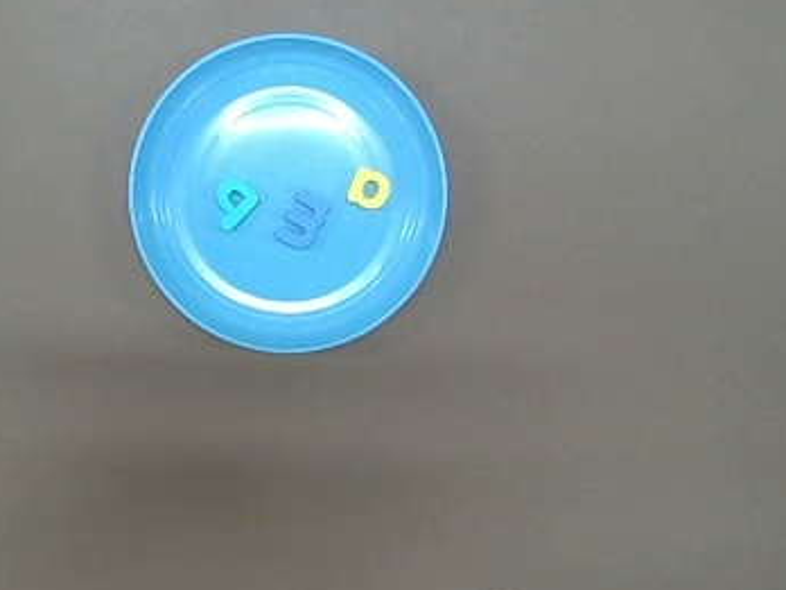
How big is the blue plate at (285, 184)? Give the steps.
Actual size ~ 19.7 cm
Edge pixels: (129, 193), (446, 193)
Size in pixels = 446 - 129 = 317 px
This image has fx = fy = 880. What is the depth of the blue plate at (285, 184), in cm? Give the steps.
Distance = focal length * actual size / size in pixels = 880 * 19.7 / 317 = 54.7 cm
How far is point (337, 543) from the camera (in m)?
0.60
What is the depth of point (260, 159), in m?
0.56
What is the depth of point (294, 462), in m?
0.59
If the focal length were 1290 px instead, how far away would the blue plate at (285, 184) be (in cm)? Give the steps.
Distance = focal length * actual size / size in pixels = 1290 * 19.7 / 317 = 80.2 cm
